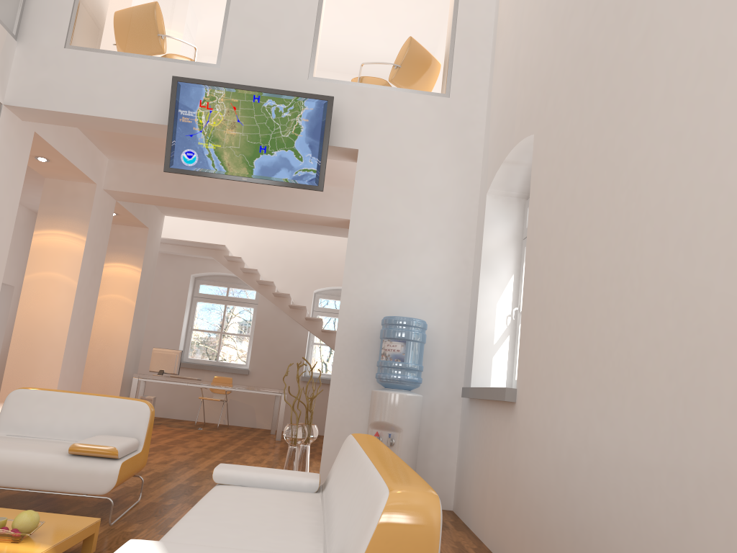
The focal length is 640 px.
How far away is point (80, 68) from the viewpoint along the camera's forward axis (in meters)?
5.71

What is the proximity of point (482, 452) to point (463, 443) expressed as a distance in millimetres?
658

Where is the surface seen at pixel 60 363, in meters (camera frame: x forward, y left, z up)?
(7.45, 3.60, -1.01)

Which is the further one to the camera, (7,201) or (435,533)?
(7,201)

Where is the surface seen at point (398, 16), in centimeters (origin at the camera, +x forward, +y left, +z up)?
(598, -28, 244)

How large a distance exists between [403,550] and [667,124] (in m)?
1.74

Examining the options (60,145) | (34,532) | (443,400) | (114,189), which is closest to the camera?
(34,532)

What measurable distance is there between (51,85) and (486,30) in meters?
3.98

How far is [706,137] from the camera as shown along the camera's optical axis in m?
2.03

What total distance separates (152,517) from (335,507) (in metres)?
1.93

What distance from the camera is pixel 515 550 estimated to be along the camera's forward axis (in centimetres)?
346

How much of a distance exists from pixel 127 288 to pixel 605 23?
847 centimetres

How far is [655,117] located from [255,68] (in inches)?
165

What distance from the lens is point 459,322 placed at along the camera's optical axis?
5496 mm

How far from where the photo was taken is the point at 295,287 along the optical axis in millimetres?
11920

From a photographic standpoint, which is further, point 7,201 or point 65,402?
point 7,201

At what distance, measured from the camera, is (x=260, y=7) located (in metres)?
5.90

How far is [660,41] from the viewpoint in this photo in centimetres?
244

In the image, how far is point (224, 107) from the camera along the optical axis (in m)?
5.49

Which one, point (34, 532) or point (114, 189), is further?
point (114, 189)

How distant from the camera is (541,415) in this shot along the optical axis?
3.30 meters

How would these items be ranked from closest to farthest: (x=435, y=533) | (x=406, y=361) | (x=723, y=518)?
(x=435, y=533)
(x=723, y=518)
(x=406, y=361)

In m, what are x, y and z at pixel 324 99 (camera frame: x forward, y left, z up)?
(5.49, 0.38, 1.52)
